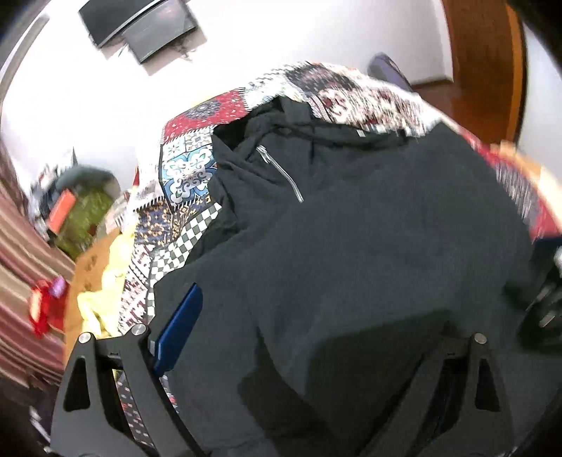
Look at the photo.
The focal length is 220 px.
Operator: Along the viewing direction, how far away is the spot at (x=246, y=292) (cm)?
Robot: about 19.9 cm
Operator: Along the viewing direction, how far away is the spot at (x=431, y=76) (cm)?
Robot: about 117.3 cm
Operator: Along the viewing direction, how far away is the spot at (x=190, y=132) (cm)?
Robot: about 47.5 cm
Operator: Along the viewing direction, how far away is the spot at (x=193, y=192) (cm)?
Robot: about 44.8 cm
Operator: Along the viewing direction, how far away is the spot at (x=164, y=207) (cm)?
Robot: about 44.8 cm
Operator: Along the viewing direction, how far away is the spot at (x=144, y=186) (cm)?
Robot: about 41.2 cm
